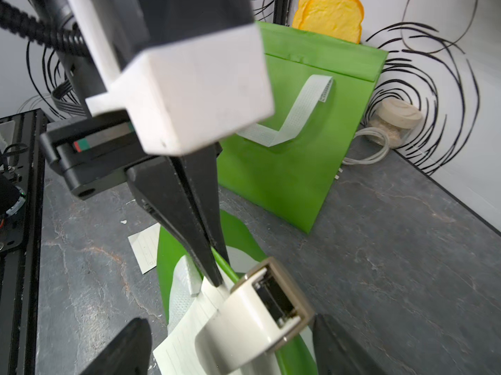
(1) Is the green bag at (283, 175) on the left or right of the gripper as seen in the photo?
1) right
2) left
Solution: 1) right
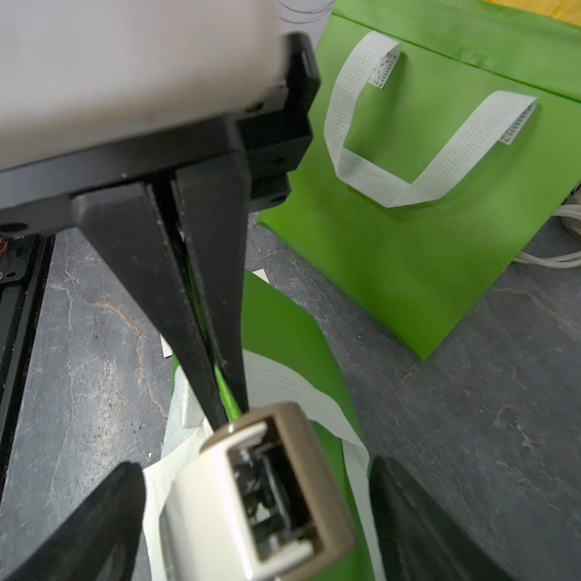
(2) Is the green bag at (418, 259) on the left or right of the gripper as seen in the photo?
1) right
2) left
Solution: 1) right
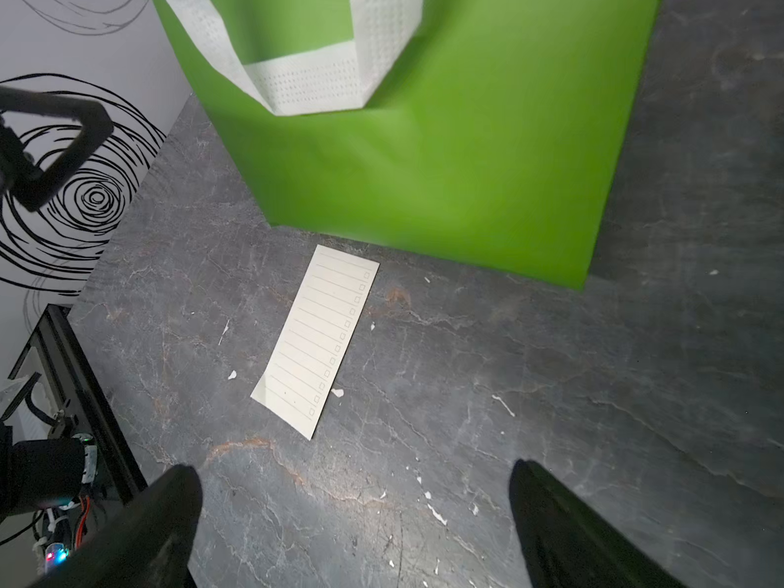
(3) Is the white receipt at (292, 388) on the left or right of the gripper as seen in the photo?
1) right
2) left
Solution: 2) left
